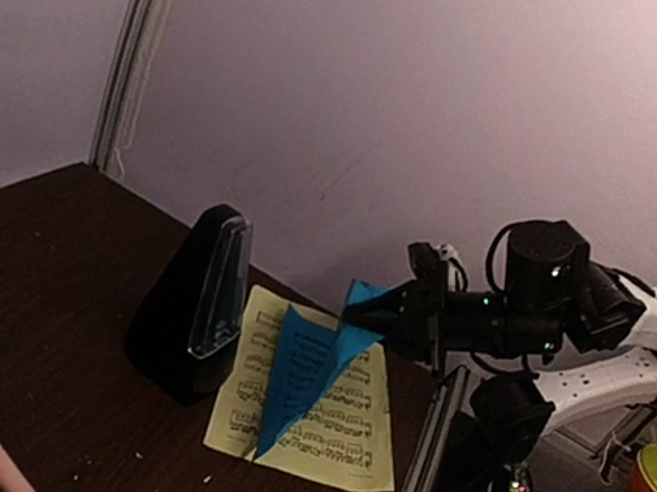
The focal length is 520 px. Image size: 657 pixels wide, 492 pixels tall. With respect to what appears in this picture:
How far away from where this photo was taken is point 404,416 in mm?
640

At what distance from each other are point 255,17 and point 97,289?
0.452 m

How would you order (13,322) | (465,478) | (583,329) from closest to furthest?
(583,329) → (13,322) → (465,478)

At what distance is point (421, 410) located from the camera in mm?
666

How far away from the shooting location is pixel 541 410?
500 mm

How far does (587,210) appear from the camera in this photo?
2.130ft

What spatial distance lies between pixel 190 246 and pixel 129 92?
49.9 centimetres

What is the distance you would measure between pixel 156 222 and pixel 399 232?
37.4cm

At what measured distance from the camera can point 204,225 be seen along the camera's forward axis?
46.5 cm

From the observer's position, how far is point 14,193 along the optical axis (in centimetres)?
69.3

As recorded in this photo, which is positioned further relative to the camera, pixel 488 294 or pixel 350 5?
pixel 350 5

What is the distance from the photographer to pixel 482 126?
2.199 feet

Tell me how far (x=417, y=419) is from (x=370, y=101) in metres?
0.436

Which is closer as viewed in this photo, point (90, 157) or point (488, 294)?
point (488, 294)

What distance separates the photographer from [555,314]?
430mm

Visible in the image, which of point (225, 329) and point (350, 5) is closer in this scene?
point (225, 329)

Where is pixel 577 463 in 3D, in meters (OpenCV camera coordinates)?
(0.384, 0.326, 0.691)

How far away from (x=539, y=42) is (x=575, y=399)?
440mm

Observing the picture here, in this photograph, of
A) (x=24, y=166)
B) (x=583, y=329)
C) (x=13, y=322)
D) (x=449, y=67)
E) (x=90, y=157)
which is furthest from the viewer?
(x=90, y=157)

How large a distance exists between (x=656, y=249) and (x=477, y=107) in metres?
0.315

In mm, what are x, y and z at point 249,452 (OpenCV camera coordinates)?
(-80, 210, 499)

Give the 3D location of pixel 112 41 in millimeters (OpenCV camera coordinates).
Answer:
(-353, -345, 773)

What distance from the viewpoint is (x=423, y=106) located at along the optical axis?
2.264 ft
